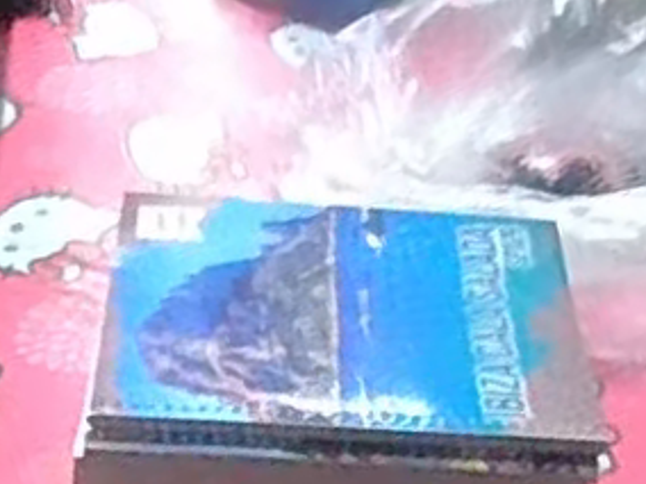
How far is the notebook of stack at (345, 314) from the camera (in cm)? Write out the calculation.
Edge pixels: (102, 327), (586, 347)
Physical span ≈ 20.2 cm
Span in pixels = √((586 - 102)² + (347 - 327)²) = 484 px
Focal length ≈ 1400 px
Depth = focal length · physical span / span in pixels = 1400 · 20.2 / 484 = 58.4 cm
